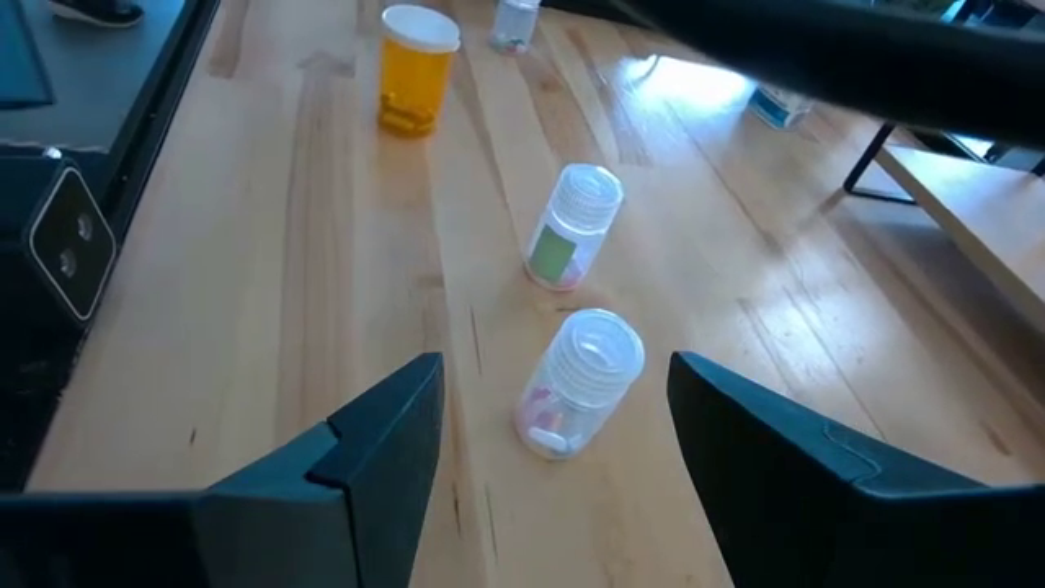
> From the camera's view, can you rule out the orange bottle seen at (422, 33) being to the left of the white bottle seen at (585, 198)?
no
> If objects were handed over in order from the top of the image to the bottom, which of the orange bottle seen at (422, 33) or the white bottle seen at (585, 198) would be handed over last?
the white bottle
> Using screen coordinates where y increases downward, is the dy needed to move a cursor from the orange bottle seen at (422, 33) to the white bottle seen at (585, 198) positive or negative?
positive
> Suppose a calibration error shifted a marker from the white bottle seen at (585, 198) to the orange bottle seen at (422, 33). In which direction is the shift, right or left?
left
